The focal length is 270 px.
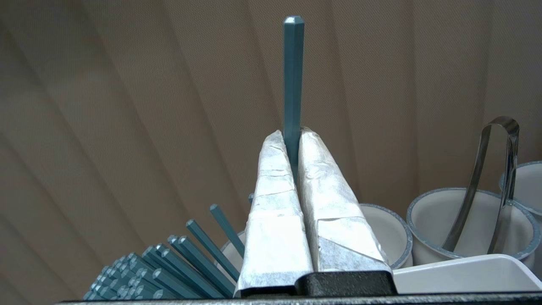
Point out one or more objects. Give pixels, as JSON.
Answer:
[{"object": "single blue chopstick", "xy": [293, 76]}]

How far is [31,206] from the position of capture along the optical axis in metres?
0.341

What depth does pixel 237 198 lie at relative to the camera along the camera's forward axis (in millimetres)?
354

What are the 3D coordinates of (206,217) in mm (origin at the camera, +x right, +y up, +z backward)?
(-90, -86, -368)

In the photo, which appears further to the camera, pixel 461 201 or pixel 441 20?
pixel 461 201

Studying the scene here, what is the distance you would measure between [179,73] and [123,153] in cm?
12.0

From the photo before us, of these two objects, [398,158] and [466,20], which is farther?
[398,158]

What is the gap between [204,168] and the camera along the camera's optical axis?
0.330 meters

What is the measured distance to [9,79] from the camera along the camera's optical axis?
10.65 inches

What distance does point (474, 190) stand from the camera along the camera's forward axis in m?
0.297

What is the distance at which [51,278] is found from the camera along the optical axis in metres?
0.397

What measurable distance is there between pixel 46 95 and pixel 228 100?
18.7cm

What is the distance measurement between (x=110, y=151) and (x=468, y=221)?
42.8 cm

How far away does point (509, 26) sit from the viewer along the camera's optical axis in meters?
0.272

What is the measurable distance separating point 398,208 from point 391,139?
0.117 metres

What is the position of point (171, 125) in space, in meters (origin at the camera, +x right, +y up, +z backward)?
(-0.113, 0.031, -0.301)

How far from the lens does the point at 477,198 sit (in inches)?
12.02
